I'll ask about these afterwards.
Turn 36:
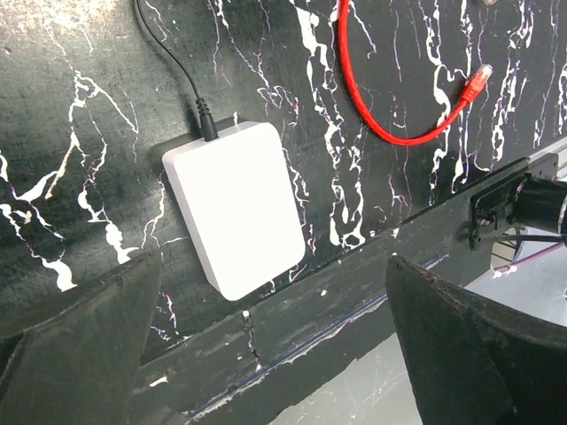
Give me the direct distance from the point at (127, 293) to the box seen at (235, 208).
Estimated: 12.4 centimeters.

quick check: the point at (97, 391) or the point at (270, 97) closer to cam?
The point at (97, 391), by the look of it.

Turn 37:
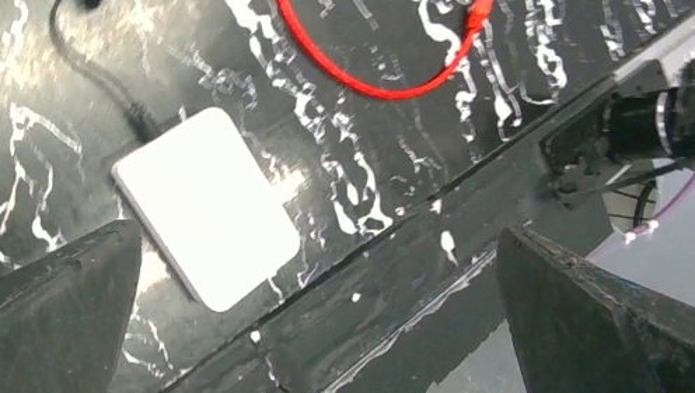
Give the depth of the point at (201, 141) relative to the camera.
Around 34.3 centimeters.

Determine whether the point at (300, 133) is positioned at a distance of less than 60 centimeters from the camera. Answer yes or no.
Yes.

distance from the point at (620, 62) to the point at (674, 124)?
~12.5 centimeters

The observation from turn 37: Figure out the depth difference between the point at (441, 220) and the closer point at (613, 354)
37.9 centimeters, approximately.

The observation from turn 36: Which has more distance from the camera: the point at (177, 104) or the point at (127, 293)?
The point at (177, 104) is more distant.

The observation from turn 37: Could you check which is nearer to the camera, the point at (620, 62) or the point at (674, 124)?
It's the point at (674, 124).

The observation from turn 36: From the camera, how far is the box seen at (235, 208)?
Close to 23.5 centimeters.

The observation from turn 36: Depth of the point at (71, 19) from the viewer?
About 18.3 centimeters from the camera.

